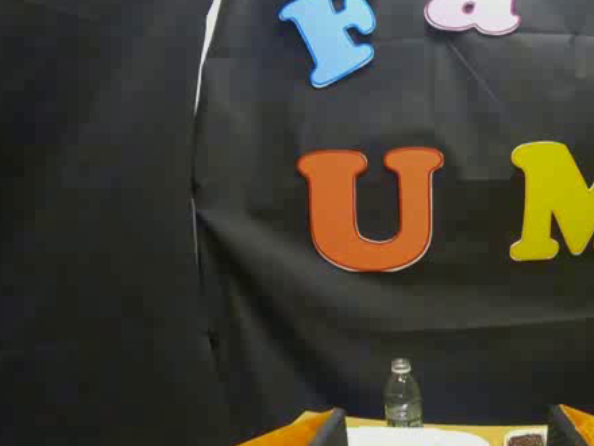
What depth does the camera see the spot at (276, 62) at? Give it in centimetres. 105.5 centimetres
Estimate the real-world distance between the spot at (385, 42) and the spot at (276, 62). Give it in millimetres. 286 millimetres
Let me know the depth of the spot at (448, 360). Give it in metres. 0.901 metres
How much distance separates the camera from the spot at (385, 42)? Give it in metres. 0.951 metres
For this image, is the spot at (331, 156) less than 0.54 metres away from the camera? no
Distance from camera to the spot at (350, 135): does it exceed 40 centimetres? yes
